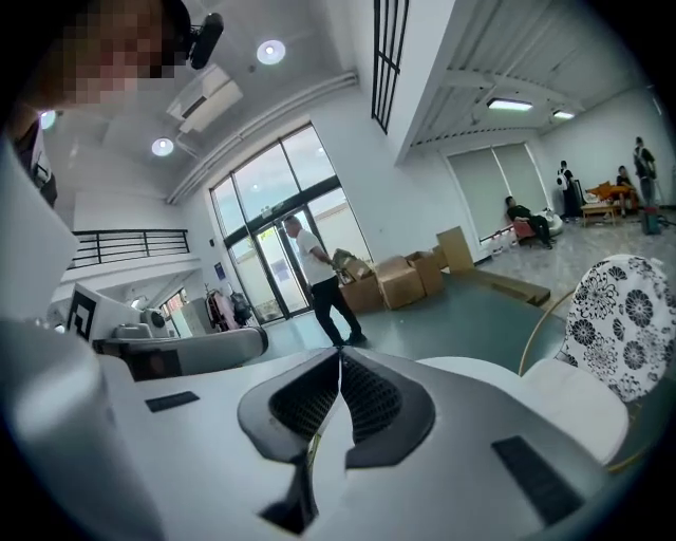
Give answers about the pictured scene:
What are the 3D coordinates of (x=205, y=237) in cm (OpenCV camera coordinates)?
(-362.7, -86.3, 356.0)

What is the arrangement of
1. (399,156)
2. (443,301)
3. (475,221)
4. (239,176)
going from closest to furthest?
(443,301) → (399,156) → (475,221) → (239,176)

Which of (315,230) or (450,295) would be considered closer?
(450,295)

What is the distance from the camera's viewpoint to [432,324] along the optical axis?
4.970 feet

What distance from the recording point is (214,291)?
333.2 cm

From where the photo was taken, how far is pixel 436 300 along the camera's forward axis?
193.0 cm

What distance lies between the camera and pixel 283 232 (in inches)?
142.09

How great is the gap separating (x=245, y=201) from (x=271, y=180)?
90.1 cm

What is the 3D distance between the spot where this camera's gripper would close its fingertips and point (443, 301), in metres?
2.24

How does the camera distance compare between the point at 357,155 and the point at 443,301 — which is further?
the point at 357,155

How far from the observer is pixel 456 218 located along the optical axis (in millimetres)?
2817

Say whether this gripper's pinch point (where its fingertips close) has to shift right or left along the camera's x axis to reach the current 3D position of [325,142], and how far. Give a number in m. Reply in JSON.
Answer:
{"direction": "left", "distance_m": 0.279}

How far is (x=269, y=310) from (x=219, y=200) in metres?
3.43

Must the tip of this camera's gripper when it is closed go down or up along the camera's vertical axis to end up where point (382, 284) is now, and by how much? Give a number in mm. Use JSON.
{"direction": "down", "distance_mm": 171}

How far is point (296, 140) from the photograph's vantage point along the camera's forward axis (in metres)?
3.23

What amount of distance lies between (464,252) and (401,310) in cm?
202.9

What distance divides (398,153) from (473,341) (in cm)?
298.1

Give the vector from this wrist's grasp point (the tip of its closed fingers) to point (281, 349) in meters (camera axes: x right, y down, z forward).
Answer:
(-0.933, 1.269, 2.272)

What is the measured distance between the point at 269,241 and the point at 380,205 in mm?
2688

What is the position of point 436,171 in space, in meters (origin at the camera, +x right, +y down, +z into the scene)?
(2.065, -2.049, 2.743)

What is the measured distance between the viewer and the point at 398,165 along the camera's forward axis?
283.6cm

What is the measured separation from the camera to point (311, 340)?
2.35 meters

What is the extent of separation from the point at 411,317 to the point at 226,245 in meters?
4.58

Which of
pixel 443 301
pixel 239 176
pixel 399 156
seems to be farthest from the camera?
pixel 239 176

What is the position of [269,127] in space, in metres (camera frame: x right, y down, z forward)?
(-1.631, -3.358, 2.864)

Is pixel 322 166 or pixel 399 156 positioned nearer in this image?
pixel 399 156

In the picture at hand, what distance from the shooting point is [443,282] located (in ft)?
6.96
